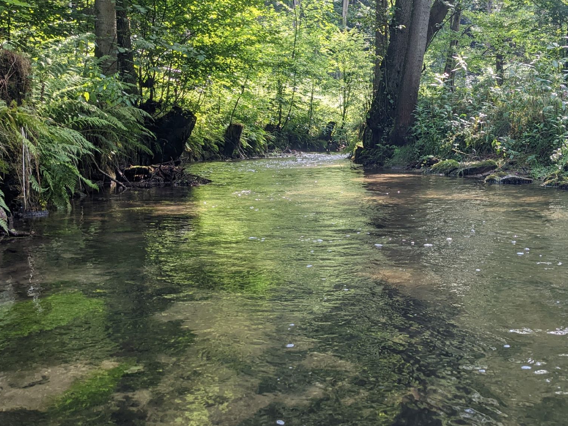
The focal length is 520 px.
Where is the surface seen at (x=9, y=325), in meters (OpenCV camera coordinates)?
(-1.42, 0.58, 2.67)

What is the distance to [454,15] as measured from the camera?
17.2 metres

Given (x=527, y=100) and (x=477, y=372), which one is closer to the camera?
(x=477, y=372)

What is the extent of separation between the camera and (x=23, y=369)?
2200 mm

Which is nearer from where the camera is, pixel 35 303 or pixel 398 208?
pixel 35 303

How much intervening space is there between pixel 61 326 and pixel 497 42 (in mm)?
20568

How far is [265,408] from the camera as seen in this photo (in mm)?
1917

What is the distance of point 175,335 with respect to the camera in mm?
2562

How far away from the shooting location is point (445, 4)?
1461 cm

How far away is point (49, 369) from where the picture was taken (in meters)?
2.20

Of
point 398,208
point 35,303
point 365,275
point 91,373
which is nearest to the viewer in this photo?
point 91,373

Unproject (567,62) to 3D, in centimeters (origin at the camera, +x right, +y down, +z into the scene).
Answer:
(786, -418, 1441)

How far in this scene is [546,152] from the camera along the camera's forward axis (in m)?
10.2

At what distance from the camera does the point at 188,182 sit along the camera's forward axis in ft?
30.8

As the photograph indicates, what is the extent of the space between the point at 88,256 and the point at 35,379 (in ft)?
6.83

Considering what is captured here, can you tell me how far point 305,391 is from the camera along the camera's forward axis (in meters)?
2.03

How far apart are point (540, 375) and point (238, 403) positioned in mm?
1240

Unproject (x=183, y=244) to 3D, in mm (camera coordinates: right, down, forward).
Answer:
(-889, 275, 4556)

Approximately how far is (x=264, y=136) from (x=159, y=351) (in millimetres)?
20901

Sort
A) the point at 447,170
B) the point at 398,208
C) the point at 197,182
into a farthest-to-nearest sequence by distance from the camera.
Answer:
the point at 447,170, the point at 197,182, the point at 398,208

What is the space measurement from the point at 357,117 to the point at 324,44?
429 cm

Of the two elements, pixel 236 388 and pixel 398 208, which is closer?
pixel 236 388

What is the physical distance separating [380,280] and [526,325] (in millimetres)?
1022
